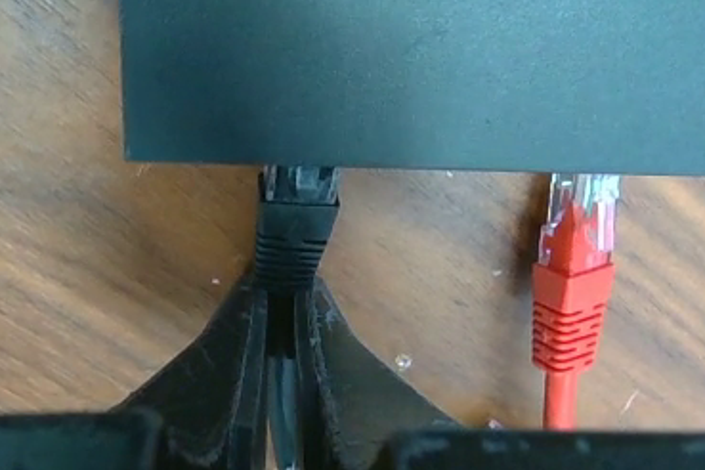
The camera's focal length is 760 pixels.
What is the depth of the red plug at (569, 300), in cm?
13.5
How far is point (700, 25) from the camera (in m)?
0.10
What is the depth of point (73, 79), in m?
0.13
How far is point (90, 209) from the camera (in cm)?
13.9
